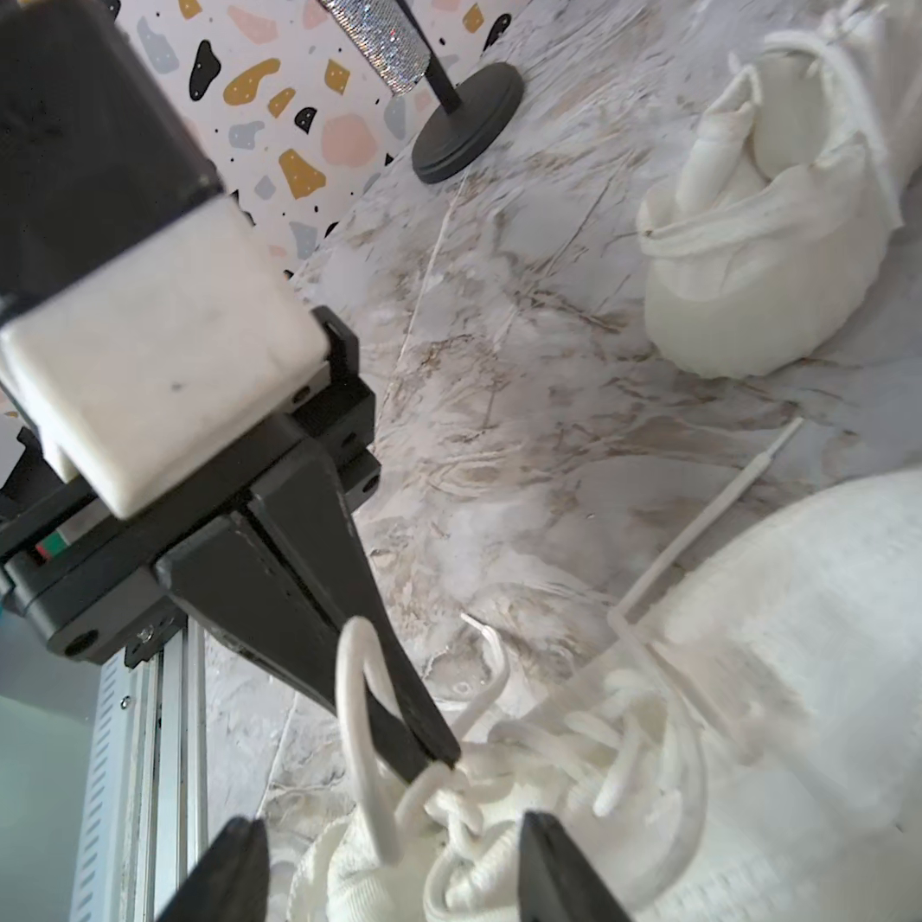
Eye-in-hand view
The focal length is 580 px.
how to center the jaws on the shoe at (x=765, y=232)? left or right, up or down, how much
1. right by 122 mm; up by 79 mm
2. right by 122 mm; down by 79 mm
3. left by 122 mm; down by 79 mm
4. left by 122 mm; up by 79 mm
1
I'd like the distance from the camera to the shoe at (x=765, y=232).
1. 98 mm
2. 50 mm
3. 193 mm
3
